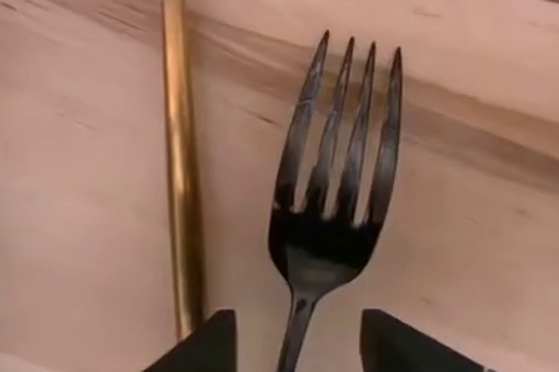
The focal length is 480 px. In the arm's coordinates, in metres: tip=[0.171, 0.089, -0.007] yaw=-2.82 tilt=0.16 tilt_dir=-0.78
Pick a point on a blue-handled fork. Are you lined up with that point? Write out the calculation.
Blue-handled fork: at (312, 257)
Spot straight below the gripper: (307, 319)
Gap right in the picture ≈ 0.001 m
Gap up in the picture ≈ 0.015 m
Picture right, in the arm's axes = (cos(yaw), sin(yaw)) = (cos(-2.82), sin(-2.82)) = (-0.949, -0.316)
Picture up, in the arm's axes = (-sin(yaw), cos(yaw)) = (0.316, -0.949)
Move = gap right × picture right + gap up × picture up = 0.001 × (-0.949, -0.316) + 0.015 × (0.316, -0.949) = (0.004, -0.015) m
New position = tip + move = (0.171, 0.089) + (0.004, -0.015) = (0.175, 0.074) m
Distance to move = √(0.004² + (-0.015)²) = 0.016 m
Lined up (within 0.02 m)? 0.016 < 0.02, so yes
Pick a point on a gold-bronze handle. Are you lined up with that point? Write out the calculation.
Gold-bronze handle: at (183, 153)
Spot straight below the gripper: (307, 319)
Gap right in the picture ≈ -0.029 m
Gap up in the picture ≈ 0.038 m
Picture right, in the arm's axes = (cos(yaw), sin(yaw)) = (cos(-2.82), sin(-2.82)) = (-0.949, -0.316)
Picture up, in the arm's axes = (-sin(yaw), cos(yaw)) = (0.316, -0.949)
Move = gap right × picture right + gap up × picture up = -0.029 × (-0.949, -0.316) + 0.038 × (0.316, -0.949) = (0.040, -0.027) m
New position = tip + move = (0.171, 0.089) + (0.040, -0.027) = (0.211, 0.062) m
Distance to move = √(0.040² + (-0.027)²) = 0.048 m
Lined up (within 0.02 m)? 0.048 ≥ 0.02, so no
